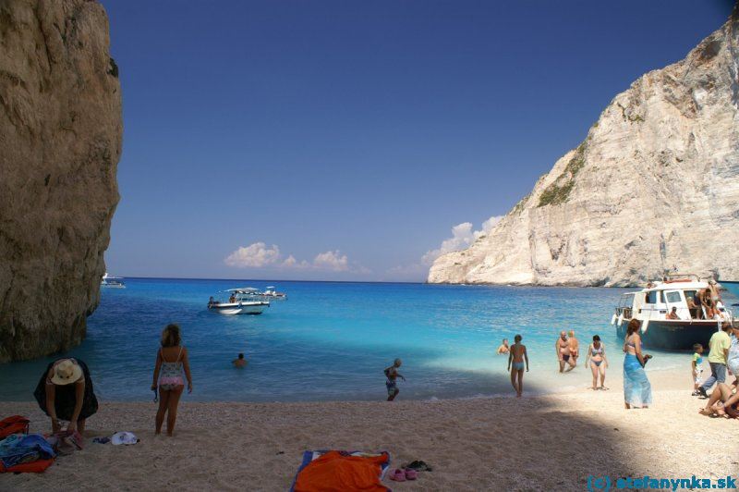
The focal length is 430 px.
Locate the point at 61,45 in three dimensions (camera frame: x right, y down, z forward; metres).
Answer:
(-9.41, -6.11, 13.10)

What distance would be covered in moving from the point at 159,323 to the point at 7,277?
64.0ft

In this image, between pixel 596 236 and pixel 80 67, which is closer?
pixel 80 67

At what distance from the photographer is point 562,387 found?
12.7 meters

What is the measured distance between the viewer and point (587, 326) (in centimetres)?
2856

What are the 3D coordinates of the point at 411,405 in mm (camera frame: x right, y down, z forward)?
(948, 3594, 9672)

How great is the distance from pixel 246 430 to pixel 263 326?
917 inches

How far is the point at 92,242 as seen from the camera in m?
16.7

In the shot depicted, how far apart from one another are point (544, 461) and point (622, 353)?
52.5ft

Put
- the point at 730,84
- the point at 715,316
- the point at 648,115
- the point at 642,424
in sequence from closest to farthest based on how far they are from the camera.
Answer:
the point at 642,424, the point at 715,316, the point at 730,84, the point at 648,115

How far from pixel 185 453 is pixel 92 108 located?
46.8ft

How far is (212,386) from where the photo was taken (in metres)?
12.7

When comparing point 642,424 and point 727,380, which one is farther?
point 727,380

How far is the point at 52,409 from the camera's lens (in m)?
5.73

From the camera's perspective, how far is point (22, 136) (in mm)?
11883

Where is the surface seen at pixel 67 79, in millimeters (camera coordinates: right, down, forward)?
(-9626, -5292, 13688)

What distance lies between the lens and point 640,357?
27.8ft

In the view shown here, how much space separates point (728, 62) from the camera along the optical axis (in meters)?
53.0

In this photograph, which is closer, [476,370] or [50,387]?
[50,387]

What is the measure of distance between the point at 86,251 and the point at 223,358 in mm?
6630

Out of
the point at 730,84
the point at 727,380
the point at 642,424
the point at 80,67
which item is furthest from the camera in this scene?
the point at 730,84

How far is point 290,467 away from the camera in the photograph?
5.39 metres

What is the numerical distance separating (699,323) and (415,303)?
43632mm
